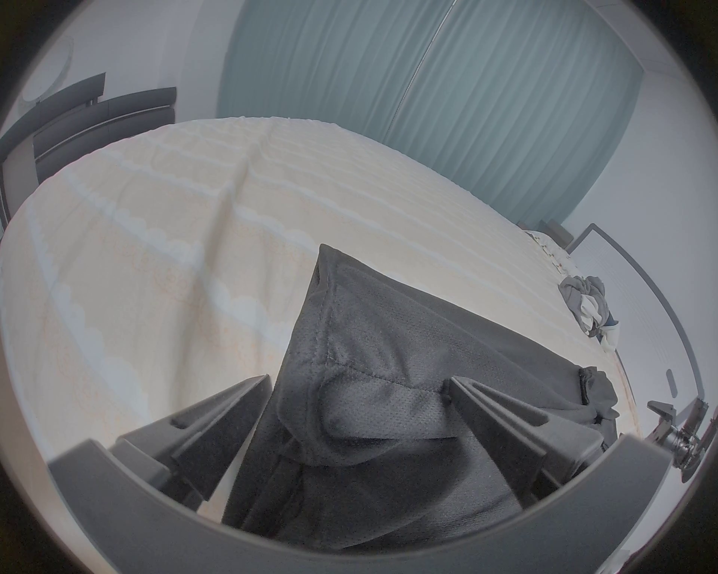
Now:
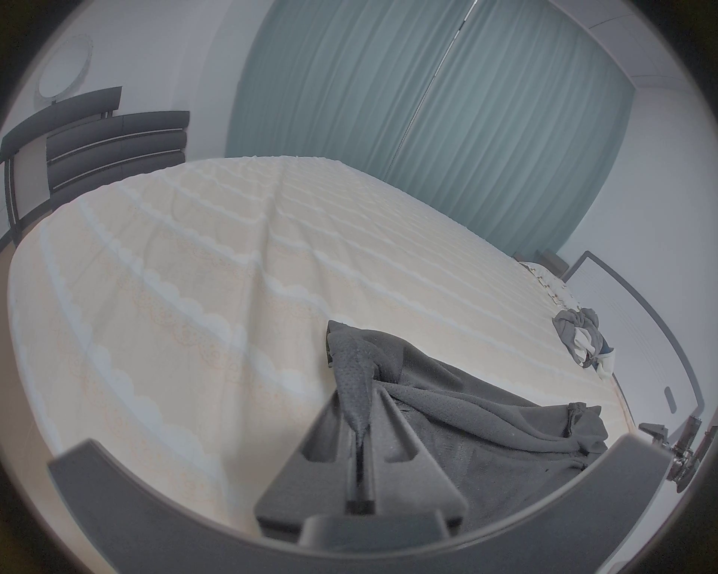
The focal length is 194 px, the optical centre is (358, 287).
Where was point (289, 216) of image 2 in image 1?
[274, 160]
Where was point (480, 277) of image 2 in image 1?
[485, 233]
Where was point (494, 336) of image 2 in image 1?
[502, 287]
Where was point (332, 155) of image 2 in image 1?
[327, 120]
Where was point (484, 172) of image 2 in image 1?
[488, 136]
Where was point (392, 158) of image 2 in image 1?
[390, 121]
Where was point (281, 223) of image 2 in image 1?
[264, 165]
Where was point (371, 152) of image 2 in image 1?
[368, 115]
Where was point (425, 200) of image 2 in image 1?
[426, 165]
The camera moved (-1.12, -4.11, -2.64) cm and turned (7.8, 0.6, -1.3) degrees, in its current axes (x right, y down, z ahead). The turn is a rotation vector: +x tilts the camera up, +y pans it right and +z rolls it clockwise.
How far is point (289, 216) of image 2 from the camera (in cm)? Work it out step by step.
Same point in image 1: (274, 160)
Lens distortion: too large to triangulate
Depth by eye ≈ 28.4 cm
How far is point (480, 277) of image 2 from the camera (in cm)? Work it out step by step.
Same point in image 1: (485, 233)
Lens distortion: too large to triangulate
Depth by eye ≈ 46.5 cm
